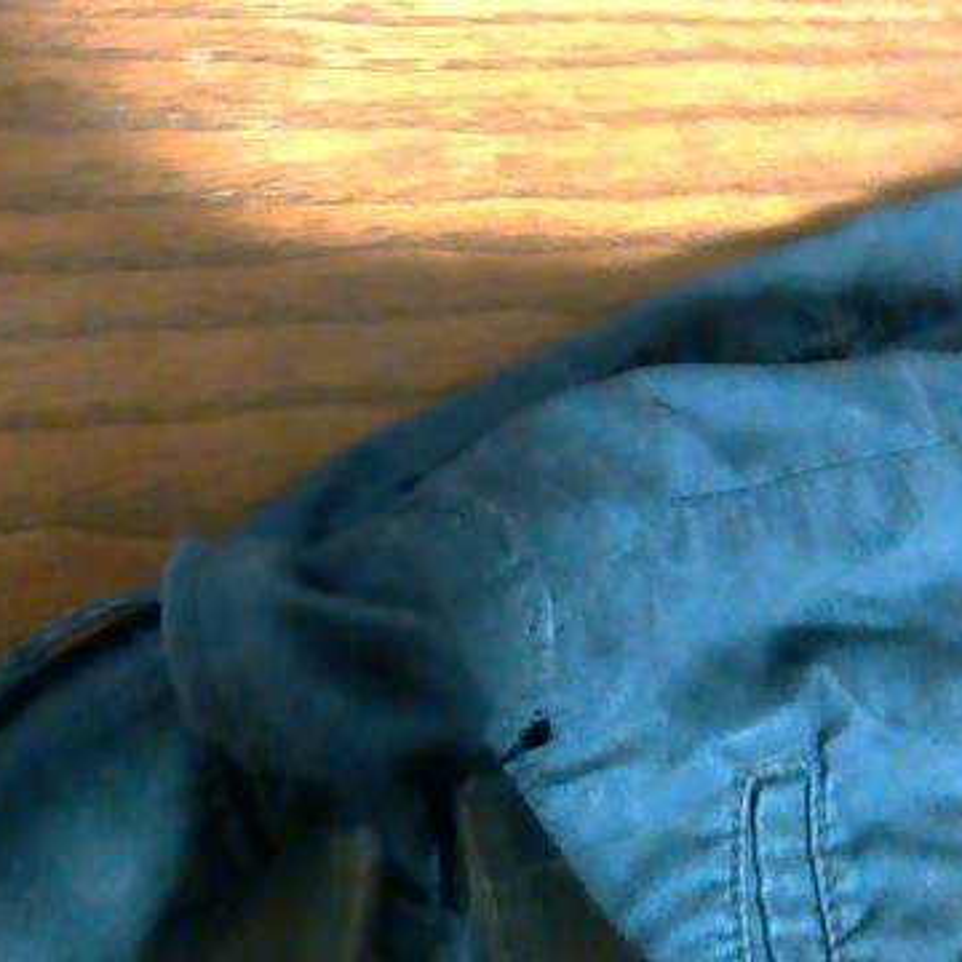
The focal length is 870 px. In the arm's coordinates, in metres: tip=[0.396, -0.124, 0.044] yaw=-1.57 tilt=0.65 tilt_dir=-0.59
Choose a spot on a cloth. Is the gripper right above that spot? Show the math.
Cloth: pixel (784, 589)
Going straight down, the gripper lands at: (288, 704)
Error right in the picture ~ 0.102 m
Error up in the picture ~ 0.018 m
Picture right, in the arm's axes = (cos(yaw), sin(yaw)) = (cos(-1.57), sin(-1.57)) = (0.001, -1.000)
Picture up, in the arm's axes = (-sin(yaw), cos(yaw)) = (1.000, 0.001)
Move = error right * picture right + error up * picture up = 0.102 * (0.001, -1.000) + 0.018 * (1.000, 0.001) = (0.018, -0.102) m
New position = tip + move = (0.396, -0.124) + (0.018, -0.102) = (0.414, -0.226) m
Length of the move = sqrt(0.018**2 + (-0.102)**2) = 0.104 m
Lined up (within 0.02 m)? 0.104 >= 0.02, so no
